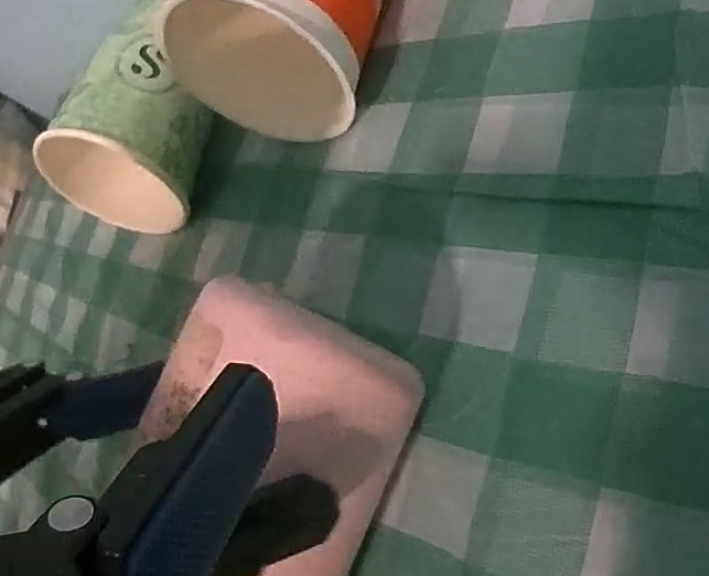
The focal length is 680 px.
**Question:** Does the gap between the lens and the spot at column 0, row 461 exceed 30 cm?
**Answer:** nope

